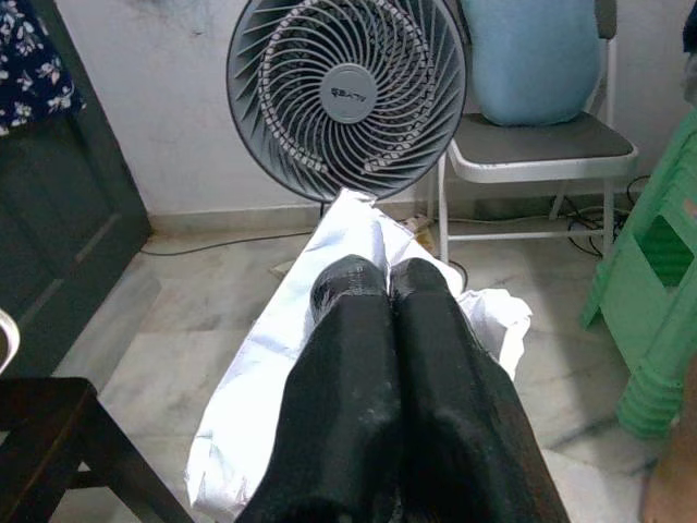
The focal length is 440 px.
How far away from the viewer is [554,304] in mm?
1087

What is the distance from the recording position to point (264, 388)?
9.6cm

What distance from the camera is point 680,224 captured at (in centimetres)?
74.0

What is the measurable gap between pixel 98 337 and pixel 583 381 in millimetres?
1152

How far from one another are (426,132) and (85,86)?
1.15 meters

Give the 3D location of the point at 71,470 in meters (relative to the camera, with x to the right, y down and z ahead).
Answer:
(-0.304, 0.235, 0.492)

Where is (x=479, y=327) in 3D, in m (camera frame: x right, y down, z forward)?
(0.032, 0.017, 0.107)

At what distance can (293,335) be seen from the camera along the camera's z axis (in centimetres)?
10.3

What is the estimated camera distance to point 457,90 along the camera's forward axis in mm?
477

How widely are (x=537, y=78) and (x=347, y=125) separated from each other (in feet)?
2.33

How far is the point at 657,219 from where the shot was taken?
82.3cm

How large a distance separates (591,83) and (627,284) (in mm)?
480

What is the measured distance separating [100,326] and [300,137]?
958 millimetres

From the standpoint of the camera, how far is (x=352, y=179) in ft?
1.74

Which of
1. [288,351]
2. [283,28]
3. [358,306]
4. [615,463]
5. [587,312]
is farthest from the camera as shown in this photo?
[587,312]

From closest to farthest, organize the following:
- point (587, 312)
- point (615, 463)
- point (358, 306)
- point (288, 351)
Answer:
point (358, 306) → point (288, 351) → point (615, 463) → point (587, 312)

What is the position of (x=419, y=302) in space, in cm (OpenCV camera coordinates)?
(1.3, 0.8, 8.0)

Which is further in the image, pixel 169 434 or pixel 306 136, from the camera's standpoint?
pixel 169 434

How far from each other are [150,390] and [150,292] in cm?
35.7

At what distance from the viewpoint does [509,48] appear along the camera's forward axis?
3.236 ft

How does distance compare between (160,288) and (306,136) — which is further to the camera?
(160,288)

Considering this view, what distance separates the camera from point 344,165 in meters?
0.52

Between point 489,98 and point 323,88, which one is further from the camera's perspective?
point 489,98
